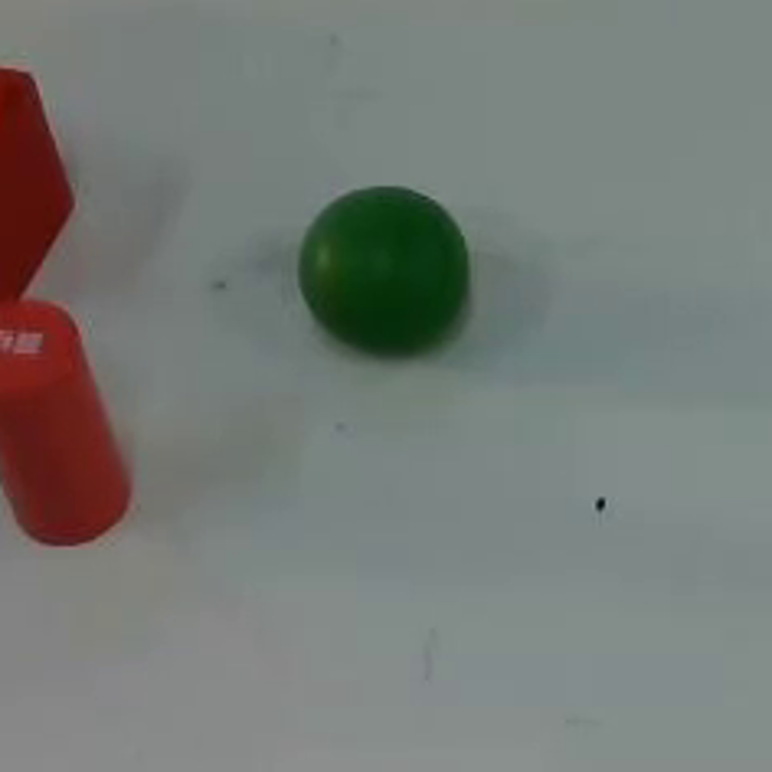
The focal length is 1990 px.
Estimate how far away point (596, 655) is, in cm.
46.7
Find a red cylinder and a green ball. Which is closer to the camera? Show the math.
Red cylinder: at (17, 361), depth: about 45.0 cm
Green ball: at (381, 253), depth: about 50.3 cm
Depths: 45.0 < 50.3
Answer: red cylinder
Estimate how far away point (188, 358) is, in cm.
53.1
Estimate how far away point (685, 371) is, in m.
0.524
